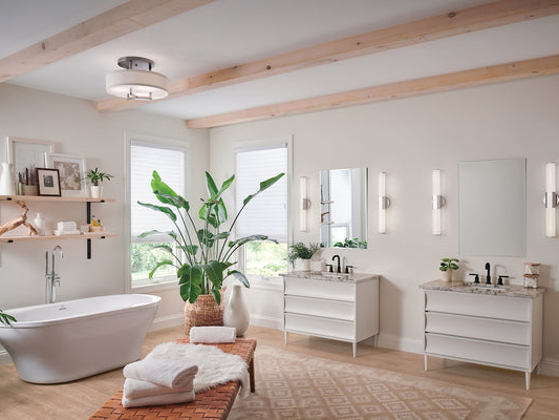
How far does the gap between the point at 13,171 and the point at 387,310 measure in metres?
3.84

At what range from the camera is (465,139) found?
4.33 meters

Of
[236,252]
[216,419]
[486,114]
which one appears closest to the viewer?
[216,419]

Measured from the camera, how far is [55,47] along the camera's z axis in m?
2.98

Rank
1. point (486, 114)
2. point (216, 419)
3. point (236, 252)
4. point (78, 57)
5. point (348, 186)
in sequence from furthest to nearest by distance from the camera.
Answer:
1. point (236, 252)
2. point (348, 186)
3. point (486, 114)
4. point (78, 57)
5. point (216, 419)

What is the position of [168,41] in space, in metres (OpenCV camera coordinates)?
(-0.77, -1.16, 3.17)

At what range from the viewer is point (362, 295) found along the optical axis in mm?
4491

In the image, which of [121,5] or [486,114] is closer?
[121,5]

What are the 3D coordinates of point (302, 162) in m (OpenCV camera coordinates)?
(0.27, -0.55, 5.36)

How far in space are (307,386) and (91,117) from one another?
3.46 m

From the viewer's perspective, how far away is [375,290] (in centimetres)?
474

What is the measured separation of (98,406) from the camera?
3.23m

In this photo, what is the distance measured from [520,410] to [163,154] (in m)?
4.43

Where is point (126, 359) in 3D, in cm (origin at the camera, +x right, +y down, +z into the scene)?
(-136, 133, 407)

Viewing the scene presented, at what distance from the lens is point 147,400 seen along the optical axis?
236 cm

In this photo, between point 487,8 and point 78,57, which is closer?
point 487,8

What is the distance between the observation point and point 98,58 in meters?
3.52

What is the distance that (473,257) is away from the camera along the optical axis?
14.0 ft

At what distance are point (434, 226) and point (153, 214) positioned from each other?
3.17 metres

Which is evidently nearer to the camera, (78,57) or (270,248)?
(78,57)

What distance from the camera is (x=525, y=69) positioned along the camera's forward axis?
3.70 m

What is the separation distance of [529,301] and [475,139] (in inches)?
60.0

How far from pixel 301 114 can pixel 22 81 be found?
113 inches
